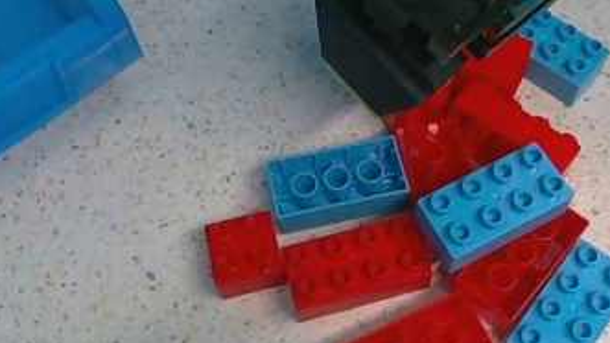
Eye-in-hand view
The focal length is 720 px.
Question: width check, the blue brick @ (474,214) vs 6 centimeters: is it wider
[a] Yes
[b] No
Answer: [b] No

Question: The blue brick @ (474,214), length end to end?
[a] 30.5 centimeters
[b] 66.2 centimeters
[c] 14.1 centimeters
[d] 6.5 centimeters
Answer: [d] 6.5 centimeters

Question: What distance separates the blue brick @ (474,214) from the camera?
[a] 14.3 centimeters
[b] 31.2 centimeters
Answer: [b] 31.2 centimeters

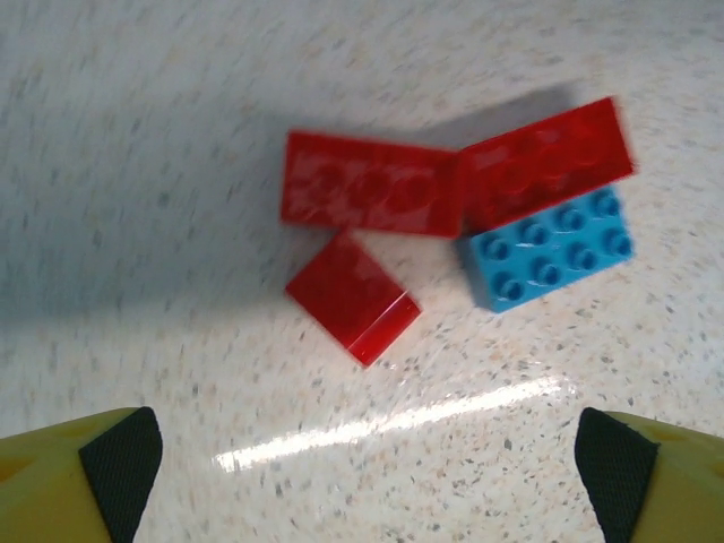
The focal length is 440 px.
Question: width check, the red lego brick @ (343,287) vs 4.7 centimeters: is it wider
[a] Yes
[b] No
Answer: [b] No

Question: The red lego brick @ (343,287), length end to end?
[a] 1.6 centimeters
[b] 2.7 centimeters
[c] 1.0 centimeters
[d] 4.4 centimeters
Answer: [d] 4.4 centimeters

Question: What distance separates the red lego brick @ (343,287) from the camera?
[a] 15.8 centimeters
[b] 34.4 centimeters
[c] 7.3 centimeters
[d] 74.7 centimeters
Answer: [a] 15.8 centimeters

